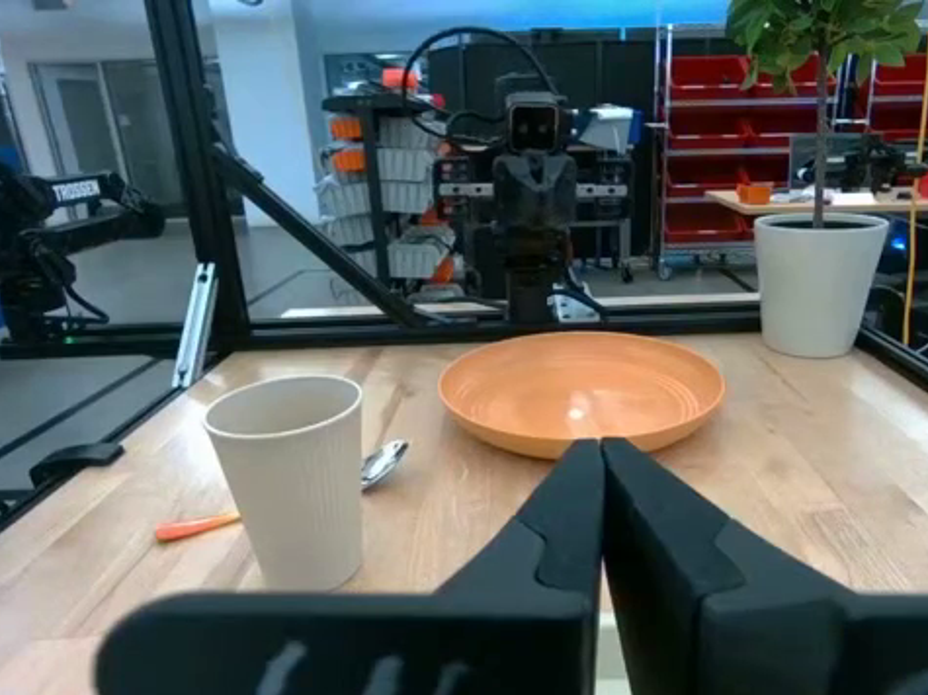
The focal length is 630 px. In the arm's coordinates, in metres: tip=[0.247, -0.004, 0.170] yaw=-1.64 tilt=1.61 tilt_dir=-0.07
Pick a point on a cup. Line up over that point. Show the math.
Cup: at (286, 469)
Spot straight below the gripper: below the image
Offset right in the image ≈ -0.135 m
Offset up in the image ≈ 0.173 m
Image right, in the arm's axes = (cos(yaw), sin(yaw)) = (cos(-1.64), sin(-1.64)) = (-0.069, -0.998)
Image up, in the arm's axes = (-sin(yaw), cos(yaw)) = (0.998, -0.069)
Move = offset right × image right + offset up × image up = -0.135 × (-0.069, -0.998) + 0.173 × (0.998, -0.069) = (0.182, 0.123) m
New position = tip + move = (0.247, -0.004) + (0.182, 0.123) = (0.429, 0.119) m
Distance to move = √(0.182² + 0.123²) = 0.220 m
Lined up before moving (within 0.02 m)? 0.220 ≥ 0.02, so no
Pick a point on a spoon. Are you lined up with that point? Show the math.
Spoon: at (381, 461)
Spot straight below the gripper: below the image
Offset right in the image ≈ -0.126 m
Offset up in the image ≈ 0.305 m
Image right, in the arm's axes = (cos(yaw), sin(yaw)) = (cos(-1.64), sin(-1.64)) = (-0.069, -0.998)
Image up, in the arm's axes = (-sin(yaw), cos(yaw)) = (0.998, -0.069)
Move = offset right × image right + offset up × image up = -0.126 × (-0.069, -0.998) + 0.305 × (0.998, -0.069) = (0.313, 0.105) m
New position = tip + move = (0.247, -0.004) + (0.313, 0.105) = (0.560, 0.101) m
Distance to move = √(0.313² + 0.105²) = 0.330 m
Lined up (within 0.02 m)? 0.330 ≥ 0.02, so no
